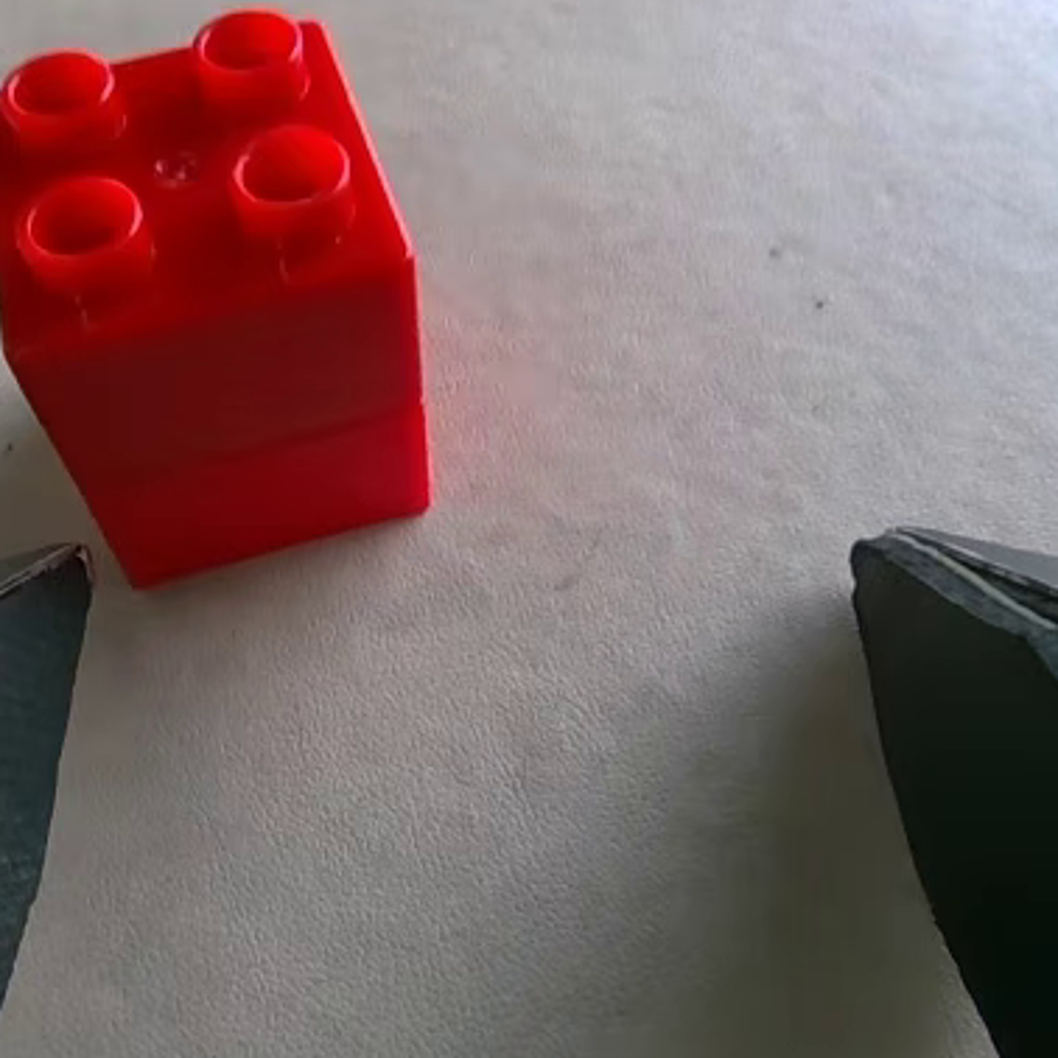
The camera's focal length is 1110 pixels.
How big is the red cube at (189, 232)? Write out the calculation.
True span ≈ 4.5 cm
Edge pixels: (143, 57), (274, 547)
Span in pixels = √((274 − 143)² + (547 − 57)²) = 507 px
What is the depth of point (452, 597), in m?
0.102
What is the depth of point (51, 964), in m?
0.086
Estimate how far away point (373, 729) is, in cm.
9.5
